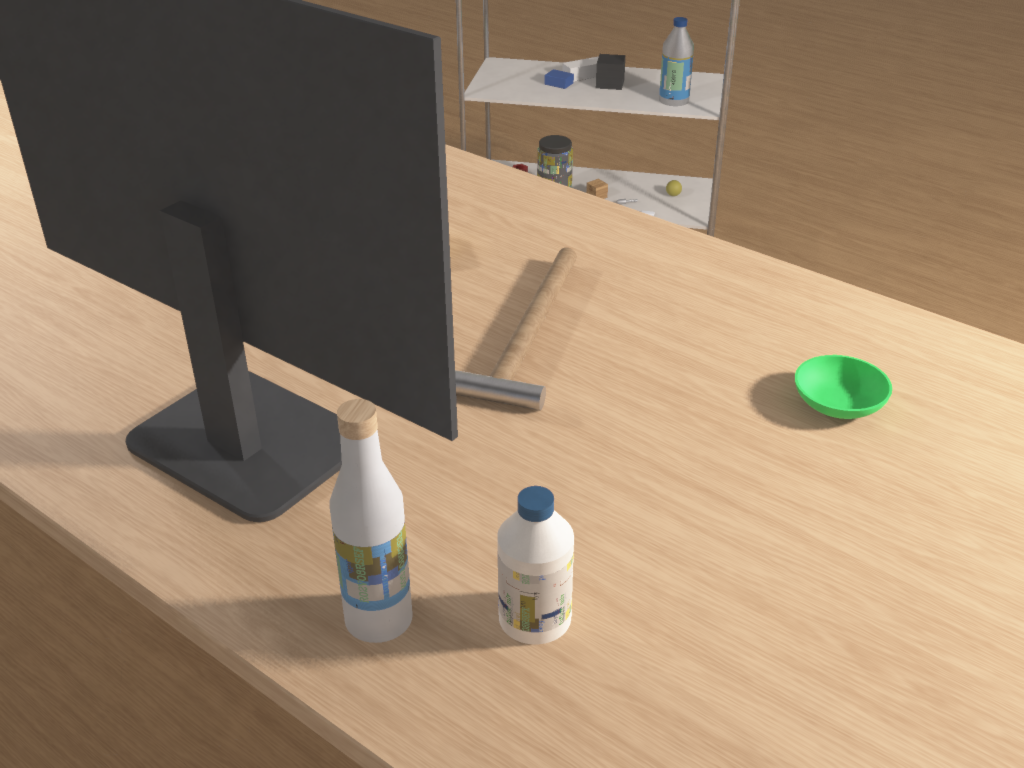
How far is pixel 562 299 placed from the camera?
145.4 centimetres

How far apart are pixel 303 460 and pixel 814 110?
3230 millimetres

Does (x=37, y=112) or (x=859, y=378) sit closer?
(x=37, y=112)

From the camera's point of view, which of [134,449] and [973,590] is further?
[134,449]

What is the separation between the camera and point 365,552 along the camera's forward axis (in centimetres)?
94.3

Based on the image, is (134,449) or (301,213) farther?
(134,449)

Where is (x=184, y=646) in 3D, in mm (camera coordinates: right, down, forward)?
(-589, 472, 2087)

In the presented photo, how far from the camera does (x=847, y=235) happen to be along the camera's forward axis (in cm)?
328.3

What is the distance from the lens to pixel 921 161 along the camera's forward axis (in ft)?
12.02

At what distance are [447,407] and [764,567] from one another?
33.9 cm

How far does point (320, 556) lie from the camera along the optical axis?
1092mm

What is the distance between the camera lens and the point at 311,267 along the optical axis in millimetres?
1004

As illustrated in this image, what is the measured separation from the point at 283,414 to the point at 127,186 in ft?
0.94

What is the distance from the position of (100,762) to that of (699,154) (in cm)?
259.9

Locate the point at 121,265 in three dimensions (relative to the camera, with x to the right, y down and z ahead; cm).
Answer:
(-40.3, -12.2, 120.0)

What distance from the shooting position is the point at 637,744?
92.1 centimetres

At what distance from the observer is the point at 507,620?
39.47 inches
